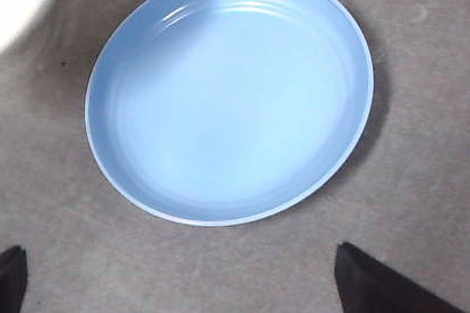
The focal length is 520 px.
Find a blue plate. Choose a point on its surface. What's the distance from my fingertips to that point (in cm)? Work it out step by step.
Where the fingertips would meet: at (185, 261), depth ≈ 12.3 cm
Blue plate: at (229, 98), depth ≈ 37.1 cm
Ahead = object depth − fingertip depth = 37.1 − 12.3 = 24.8 cm
Right of the fingertips ≈ 3.4 cm
Down from the fingertips ≈ -5.8 cm
Straight-line distance = √(ahead² + right² + down²) = √(24.8² + 3.4² + (-5.8)²) = 25.7 cm
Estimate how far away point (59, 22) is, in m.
0.452
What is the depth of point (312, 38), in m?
0.366
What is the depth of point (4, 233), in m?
0.383
